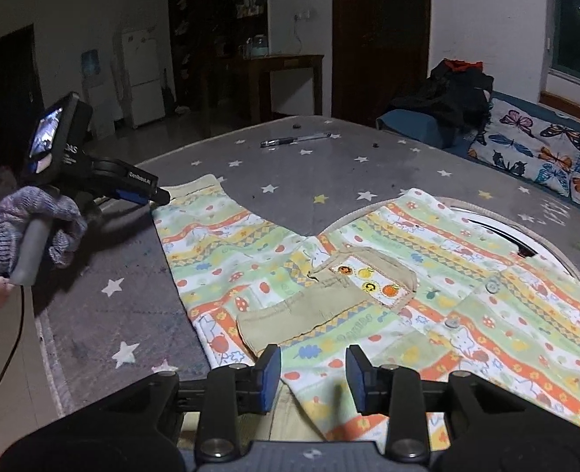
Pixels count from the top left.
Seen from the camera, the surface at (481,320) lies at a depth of 9.0in.
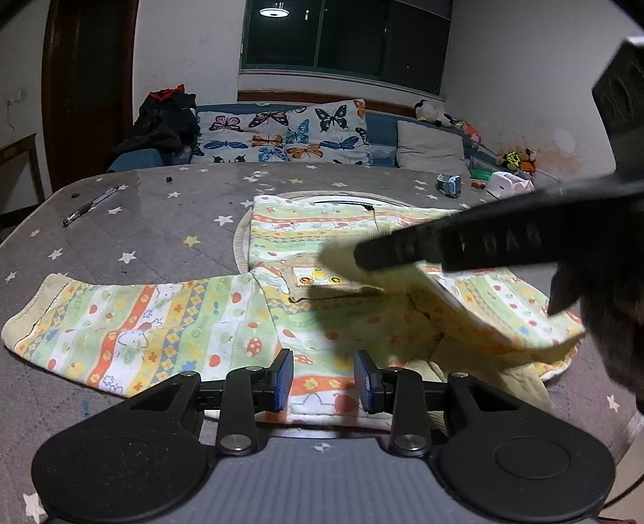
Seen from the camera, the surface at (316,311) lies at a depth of 9.2in.
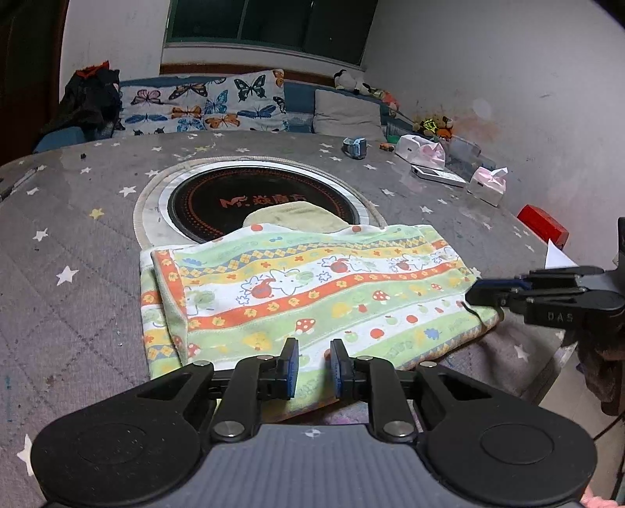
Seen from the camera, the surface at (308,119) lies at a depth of 79.5in.
